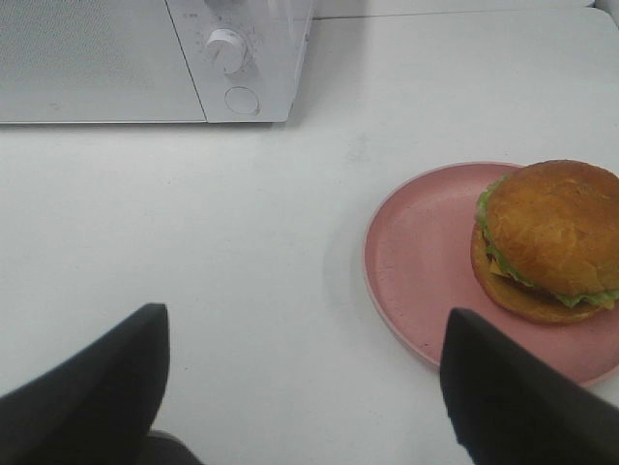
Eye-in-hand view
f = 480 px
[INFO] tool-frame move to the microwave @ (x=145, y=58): left by 6.0 inches, then up by 1.8 inches, then forward by 15.9 inches
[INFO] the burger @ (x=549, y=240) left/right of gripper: right
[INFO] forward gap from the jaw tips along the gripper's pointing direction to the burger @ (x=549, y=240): 6.6 inches
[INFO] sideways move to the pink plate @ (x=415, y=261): right by 3.7 inches
